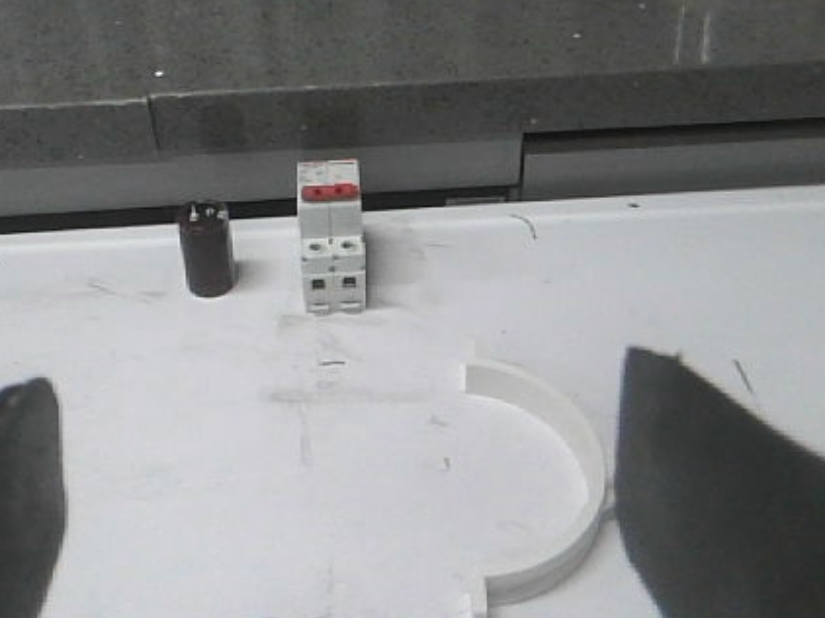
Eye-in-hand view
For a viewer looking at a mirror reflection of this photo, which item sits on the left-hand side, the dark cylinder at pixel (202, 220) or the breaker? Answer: The breaker.
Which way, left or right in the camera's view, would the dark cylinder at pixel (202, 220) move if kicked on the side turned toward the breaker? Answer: Left.
